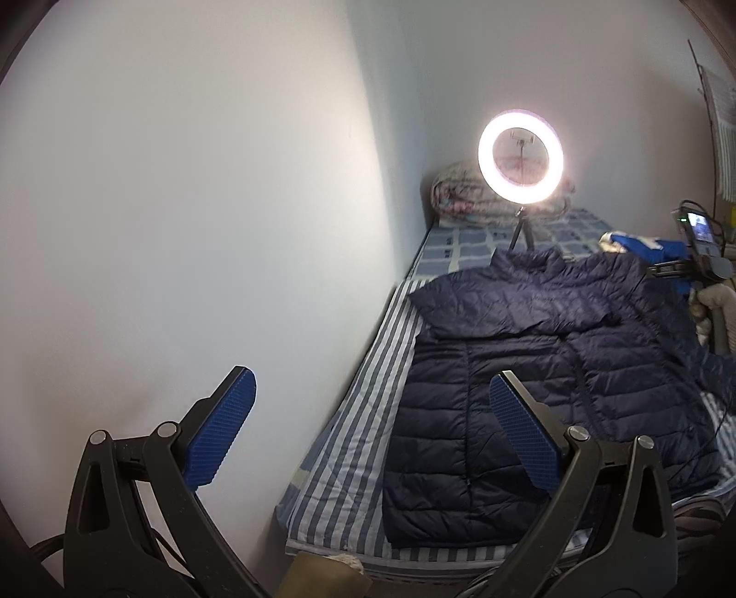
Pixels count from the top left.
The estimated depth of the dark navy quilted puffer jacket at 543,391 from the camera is 37.4 centimetres.
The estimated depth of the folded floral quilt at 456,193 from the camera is 125.8 centimetres.
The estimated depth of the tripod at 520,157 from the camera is 66.3 centimetres.
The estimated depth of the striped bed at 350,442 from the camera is 38.4 centimetres.
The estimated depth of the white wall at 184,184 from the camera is 21.6 centimetres.
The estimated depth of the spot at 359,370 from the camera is 54.2 centimetres.
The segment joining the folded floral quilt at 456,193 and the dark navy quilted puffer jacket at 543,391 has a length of 109.6 centimetres.
